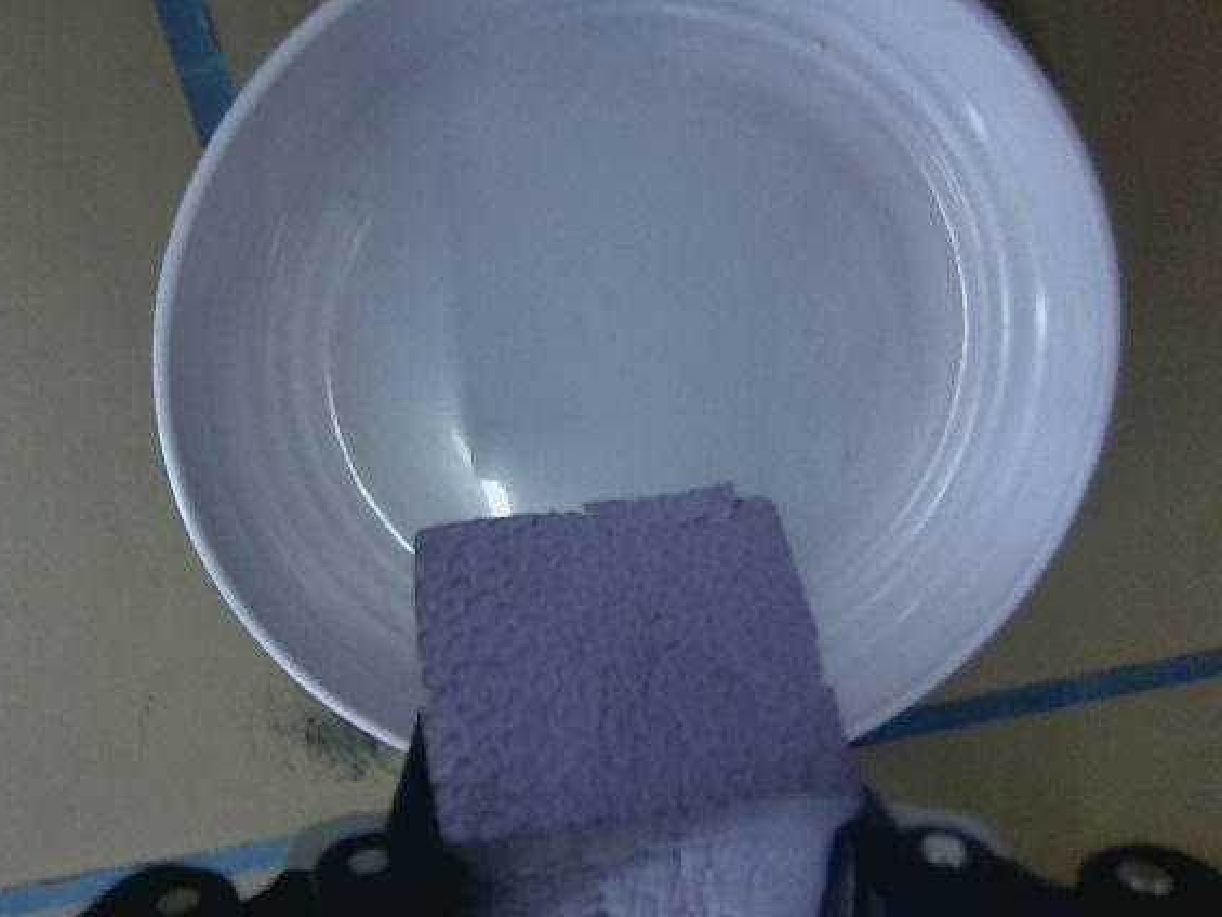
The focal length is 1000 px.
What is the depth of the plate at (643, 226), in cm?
19.9
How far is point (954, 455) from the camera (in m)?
0.23
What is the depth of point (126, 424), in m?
0.23
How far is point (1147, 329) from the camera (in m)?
0.23
